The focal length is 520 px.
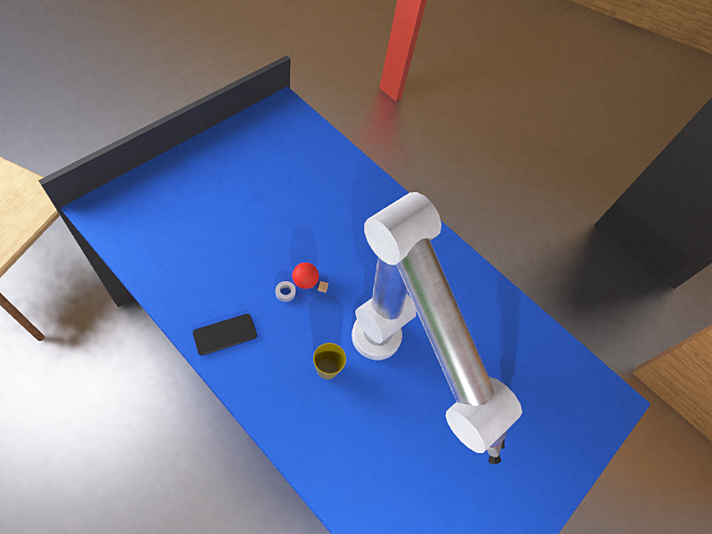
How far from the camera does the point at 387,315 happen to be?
124.9cm

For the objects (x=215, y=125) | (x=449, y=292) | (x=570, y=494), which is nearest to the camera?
(x=449, y=292)

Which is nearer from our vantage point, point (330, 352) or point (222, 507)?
point (330, 352)

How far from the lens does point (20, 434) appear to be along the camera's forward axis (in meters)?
1.831

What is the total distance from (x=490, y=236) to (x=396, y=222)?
1638 mm

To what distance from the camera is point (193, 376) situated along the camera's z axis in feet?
6.582

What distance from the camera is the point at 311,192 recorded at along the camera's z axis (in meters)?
1.674

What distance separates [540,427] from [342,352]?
56.5 centimetres

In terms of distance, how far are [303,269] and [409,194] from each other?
0.503m

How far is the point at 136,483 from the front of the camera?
180.1cm

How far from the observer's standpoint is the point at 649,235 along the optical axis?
7.958 feet

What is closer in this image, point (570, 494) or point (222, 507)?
point (570, 494)

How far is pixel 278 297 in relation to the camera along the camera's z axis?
57.82 inches

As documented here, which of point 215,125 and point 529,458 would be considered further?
point 215,125

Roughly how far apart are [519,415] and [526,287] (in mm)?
1433

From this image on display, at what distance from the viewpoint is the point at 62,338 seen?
2016 mm

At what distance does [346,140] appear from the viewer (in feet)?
5.918

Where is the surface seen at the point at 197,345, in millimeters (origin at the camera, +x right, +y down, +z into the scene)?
(-416, 206, 1371)

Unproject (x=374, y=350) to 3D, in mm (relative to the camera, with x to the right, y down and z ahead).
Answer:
(49, 222, 1398)

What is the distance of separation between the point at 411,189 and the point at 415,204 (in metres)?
1.619

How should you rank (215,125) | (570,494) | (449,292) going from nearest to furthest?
1. (449,292)
2. (570,494)
3. (215,125)

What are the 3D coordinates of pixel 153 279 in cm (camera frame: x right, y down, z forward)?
(-56.4, 3.3, 145.8)

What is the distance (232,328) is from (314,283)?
0.833 feet
